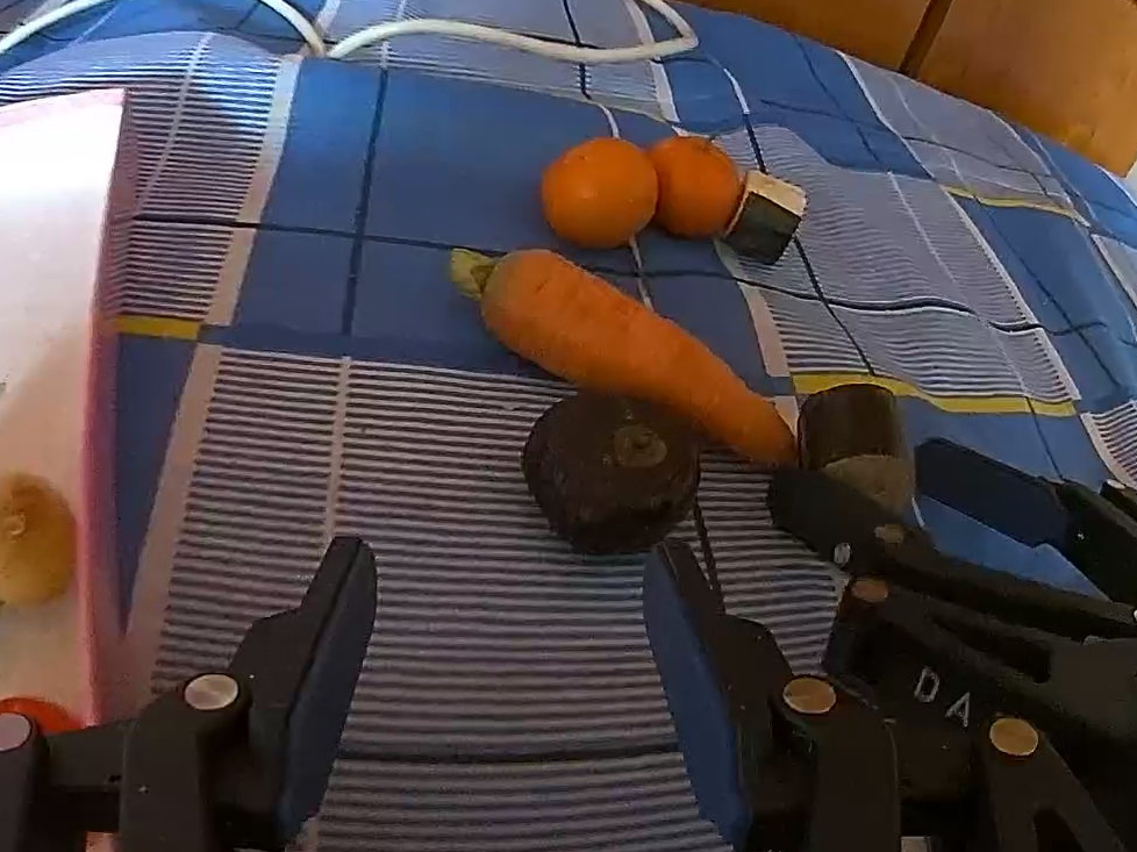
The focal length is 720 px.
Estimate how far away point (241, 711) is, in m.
0.072
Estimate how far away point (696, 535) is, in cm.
17.4
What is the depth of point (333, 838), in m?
0.110
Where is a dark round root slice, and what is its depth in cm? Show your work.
Location: (613, 472)
Endpoints: (523, 473), (699, 473)
Span in the image = 699 - 523 = 176 px
Real span ≈ 4.2 cm
Depth = focal length × real span / span in the image = 720 × 4.2 / 176 = 17.2 cm
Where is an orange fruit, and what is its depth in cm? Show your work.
Location: (600, 188)
Endpoints: (541, 192), (656, 192)
Span in the image = 656 - 541 = 115 px
Real span ≈ 3.9 cm
Depth = focal length × real span / span in the image = 720 × 3.9 / 115 = 24.4 cm
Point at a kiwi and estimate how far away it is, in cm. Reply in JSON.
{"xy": [24, 530], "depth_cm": 11.1}
